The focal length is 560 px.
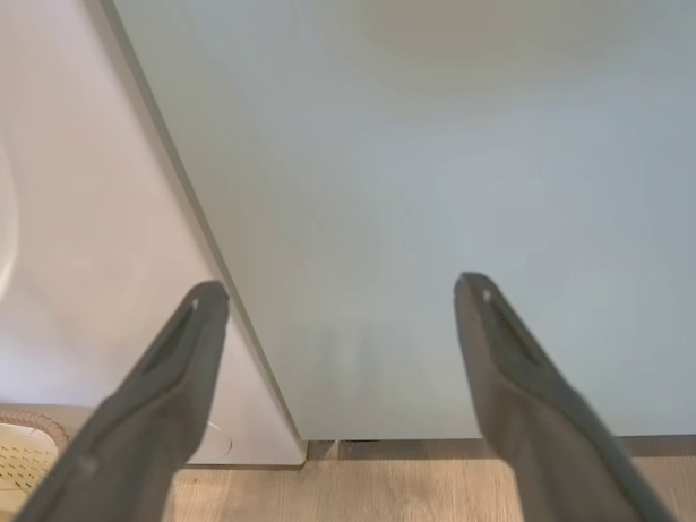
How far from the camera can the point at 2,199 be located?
12.11 inches

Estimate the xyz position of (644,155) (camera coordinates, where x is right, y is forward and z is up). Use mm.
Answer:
(139, 252, 49)

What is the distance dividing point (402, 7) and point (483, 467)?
448 millimetres

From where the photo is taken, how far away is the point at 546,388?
77 millimetres

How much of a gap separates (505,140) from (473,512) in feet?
1.247

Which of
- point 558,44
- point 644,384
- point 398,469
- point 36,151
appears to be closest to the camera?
point 558,44

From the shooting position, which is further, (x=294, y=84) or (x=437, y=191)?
(x=437, y=191)

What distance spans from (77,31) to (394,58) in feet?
0.441

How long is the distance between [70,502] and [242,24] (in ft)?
0.647

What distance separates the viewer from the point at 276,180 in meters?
0.276

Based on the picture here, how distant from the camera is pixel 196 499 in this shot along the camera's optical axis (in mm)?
553

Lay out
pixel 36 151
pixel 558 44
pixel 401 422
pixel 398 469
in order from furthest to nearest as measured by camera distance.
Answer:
pixel 398 469 → pixel 401 422 → pixel 36 151 → pixel 558 44

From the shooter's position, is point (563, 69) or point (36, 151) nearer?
point (563, 69)

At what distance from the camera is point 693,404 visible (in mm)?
407

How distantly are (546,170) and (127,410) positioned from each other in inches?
9.18

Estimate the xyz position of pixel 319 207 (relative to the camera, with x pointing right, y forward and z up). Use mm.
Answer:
(-14, 287, 27)

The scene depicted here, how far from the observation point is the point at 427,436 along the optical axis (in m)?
0.465

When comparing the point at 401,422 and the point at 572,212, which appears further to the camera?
the point at 401,422

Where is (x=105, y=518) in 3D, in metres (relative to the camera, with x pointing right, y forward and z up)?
(-0.028, 0.064, -0.029)

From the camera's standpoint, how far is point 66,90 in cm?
24.4

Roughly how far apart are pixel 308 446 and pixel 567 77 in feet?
1.446

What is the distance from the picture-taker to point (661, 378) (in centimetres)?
38.6

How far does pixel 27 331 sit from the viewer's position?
390 millimetres
